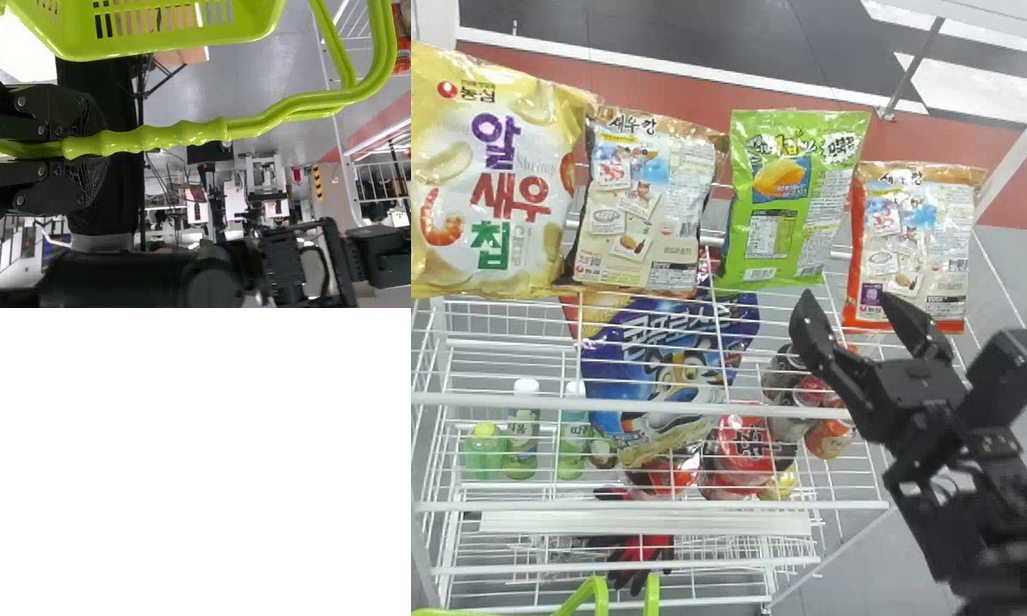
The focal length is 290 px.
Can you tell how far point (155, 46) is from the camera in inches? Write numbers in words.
Thirteen inches
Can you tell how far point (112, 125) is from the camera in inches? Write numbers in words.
Fifty-two inches
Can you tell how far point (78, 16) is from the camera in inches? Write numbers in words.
Thirteen inches
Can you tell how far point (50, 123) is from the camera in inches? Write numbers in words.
Six inches
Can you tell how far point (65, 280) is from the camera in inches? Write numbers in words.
Twelve inches
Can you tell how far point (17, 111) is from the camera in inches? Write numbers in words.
Six inches
